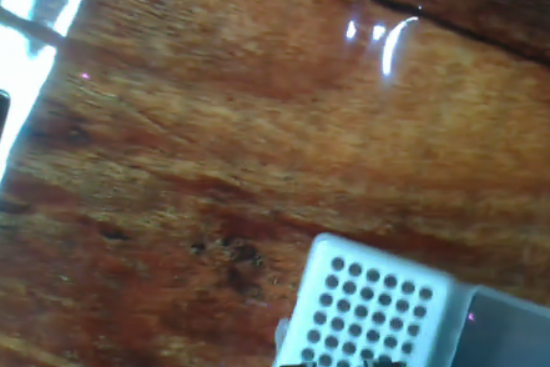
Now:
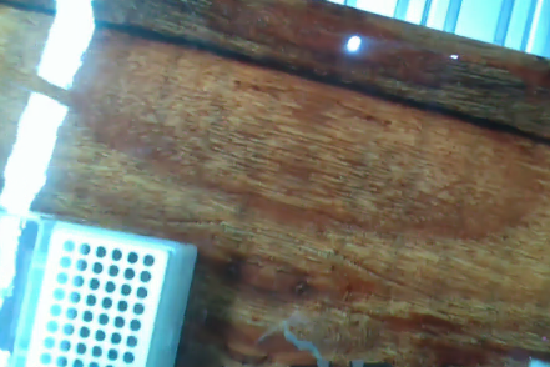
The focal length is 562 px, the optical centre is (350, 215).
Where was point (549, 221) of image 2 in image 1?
[366, 87]
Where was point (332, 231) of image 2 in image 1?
[118, 74]
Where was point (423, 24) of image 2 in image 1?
out of view
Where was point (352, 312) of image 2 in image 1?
[130, 167]
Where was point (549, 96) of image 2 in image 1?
out of view
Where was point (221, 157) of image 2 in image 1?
out of view
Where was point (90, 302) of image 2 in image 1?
out of view
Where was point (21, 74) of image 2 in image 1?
out of view
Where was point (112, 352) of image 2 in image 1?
out of view
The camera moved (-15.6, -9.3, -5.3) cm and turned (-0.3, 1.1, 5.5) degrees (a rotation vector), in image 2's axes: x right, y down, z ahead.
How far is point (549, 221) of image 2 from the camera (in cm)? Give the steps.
Same point in image 1: (366, 87)
Lens distortion: small
Without the rotation = (366, 87) rotated by (0.3, -1.1, -5.5) degrees = (343, 83)
Disparity in x = 343 - 549 = -206 px
Pixels from centre = 343 - 350 = -7 px
Depth = (focal length * move right - pixels from centre * move ahead) / disparity = (562 * (-15.6) - (-7) * (-5.3)) / (-206) = (-8767.2 - 37.1) / (-206) = -8804.3 / (-206) = 42.7 cm
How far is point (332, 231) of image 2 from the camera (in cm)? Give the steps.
Same point in image 1: (118, 74)
Lens distortion: small
Without the rotation = (118, 74) rotated by (0.3, -1.1, -5.5) degrees = (92, 93)
Disparity in x = 92 - 332 = -240 px
Pixels from centre = 92 - 350 = -258 px
Depth = (focal length * move right - pixels from centre * move ahead) / disparity = (562 * (-15.6) - (-258) * (-5.3)) / (-240) = (-8767.2 - 1367.4) / (-240) = -10134.6 / (-240) = 42.2 cm
